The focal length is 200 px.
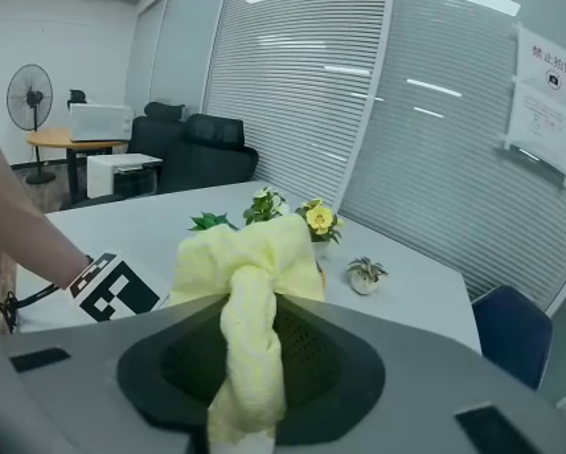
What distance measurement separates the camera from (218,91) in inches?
42.77

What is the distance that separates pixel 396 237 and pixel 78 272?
0.957 metres

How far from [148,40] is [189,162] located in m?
2.156

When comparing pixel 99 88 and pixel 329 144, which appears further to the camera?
pixel 99 88

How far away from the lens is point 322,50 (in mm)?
706

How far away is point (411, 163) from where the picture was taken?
0.699 m

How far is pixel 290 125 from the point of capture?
35.79 inches

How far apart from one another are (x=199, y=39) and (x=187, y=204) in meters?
1.470

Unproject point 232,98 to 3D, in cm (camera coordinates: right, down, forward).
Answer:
(-30.1, -79.5, 104.6)

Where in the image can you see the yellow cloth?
[253,257]

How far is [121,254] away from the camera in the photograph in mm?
135

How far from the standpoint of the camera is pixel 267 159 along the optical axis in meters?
1.032

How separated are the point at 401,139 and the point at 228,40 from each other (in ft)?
3.988

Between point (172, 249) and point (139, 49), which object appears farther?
point (139, 49)

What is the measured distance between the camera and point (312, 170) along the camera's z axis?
3.017 feet

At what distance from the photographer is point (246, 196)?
793mm

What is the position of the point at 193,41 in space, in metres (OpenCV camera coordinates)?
(-0.675, -1.471, 1.070)
